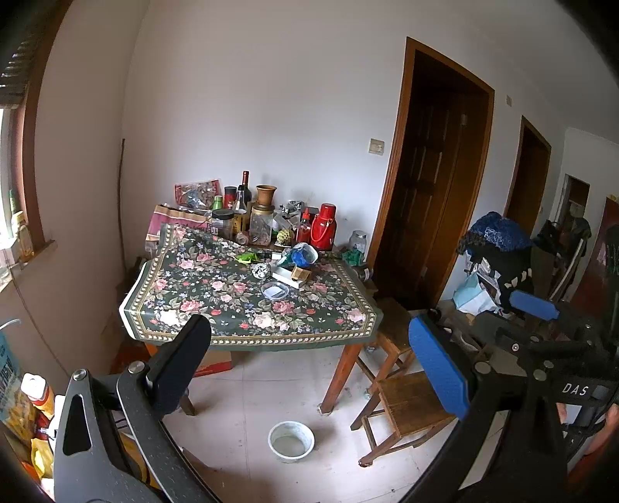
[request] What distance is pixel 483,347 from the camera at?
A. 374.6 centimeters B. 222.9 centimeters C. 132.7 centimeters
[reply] C
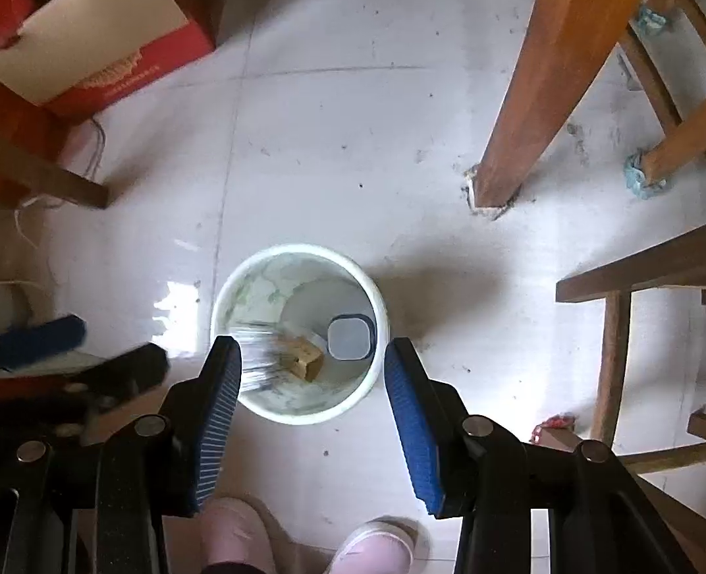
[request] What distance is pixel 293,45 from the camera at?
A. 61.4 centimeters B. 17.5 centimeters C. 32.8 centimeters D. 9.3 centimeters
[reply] A
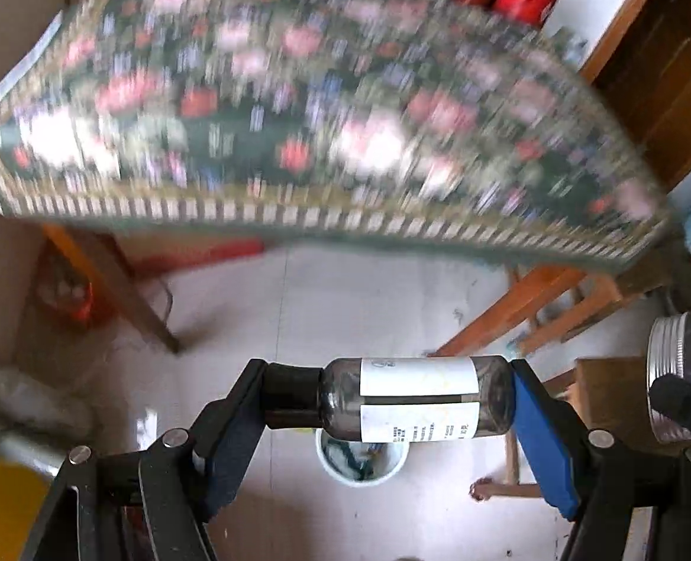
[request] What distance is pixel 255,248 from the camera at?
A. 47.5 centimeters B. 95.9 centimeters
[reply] B
